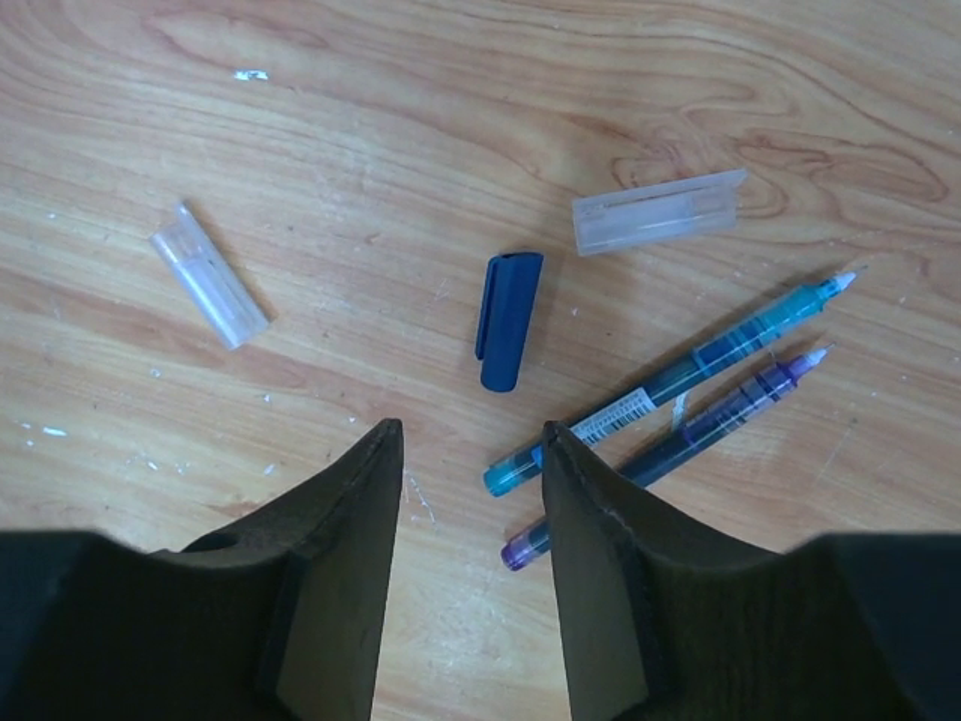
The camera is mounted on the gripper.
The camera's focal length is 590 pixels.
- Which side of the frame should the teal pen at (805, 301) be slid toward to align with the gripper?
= left
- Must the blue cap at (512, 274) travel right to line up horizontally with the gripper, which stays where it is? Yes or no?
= no
